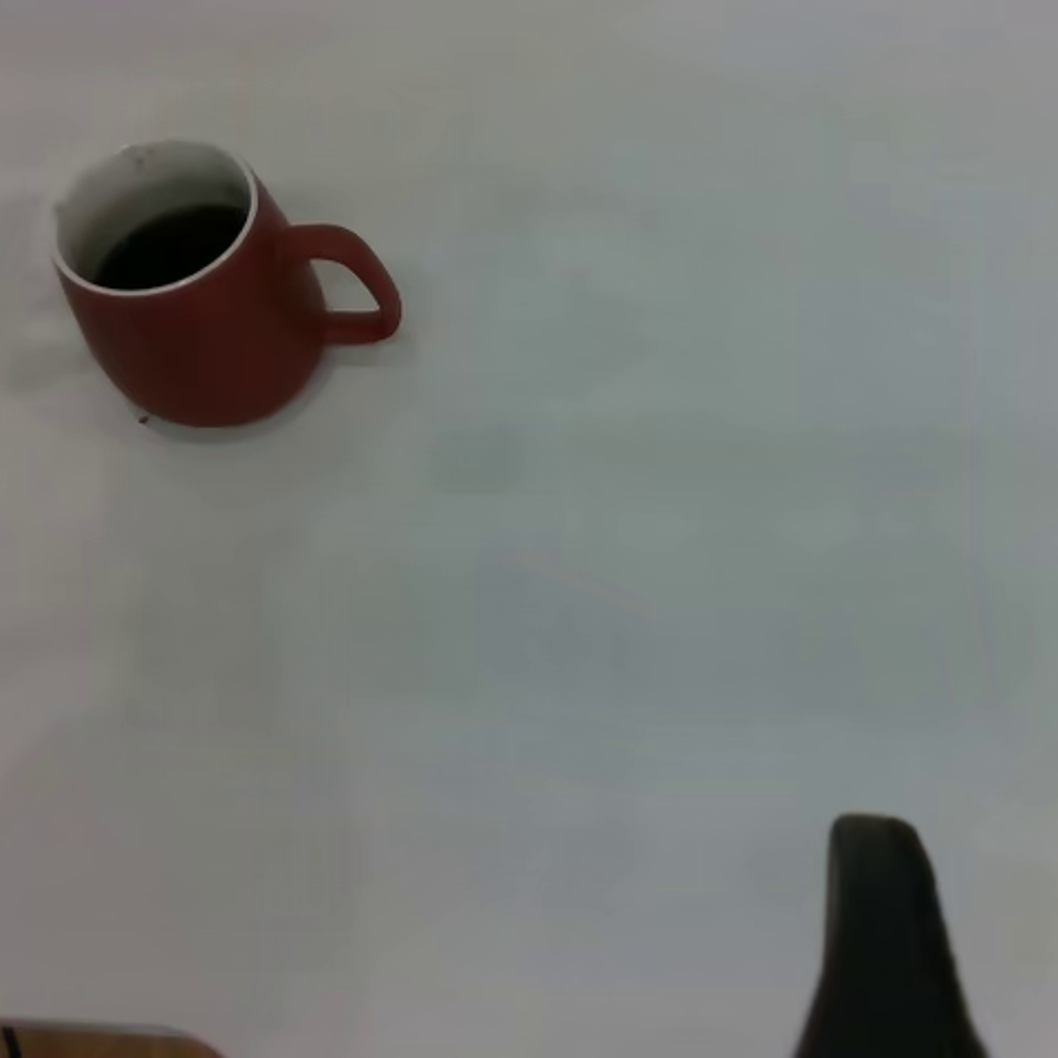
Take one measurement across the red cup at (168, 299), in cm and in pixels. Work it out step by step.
Real span: about 9.4 cm
Edge pixels: (90, 351), (288, 222)
Span in the image = sqrt((288 - 90)^2 + (351 - 222)^2) = 236 px
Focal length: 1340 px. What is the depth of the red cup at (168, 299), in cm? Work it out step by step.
Distance = focal length * real span / span in the image = 1340 * 9.4 / 236 = 53.4 cm
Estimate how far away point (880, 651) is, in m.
0.510
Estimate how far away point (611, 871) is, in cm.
47.1
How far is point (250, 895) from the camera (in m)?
0.468
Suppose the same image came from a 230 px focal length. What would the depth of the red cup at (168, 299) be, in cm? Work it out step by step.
Distance = focal length * real span / span in the image = 230 * 9.4 / 236 = 9.2 cm
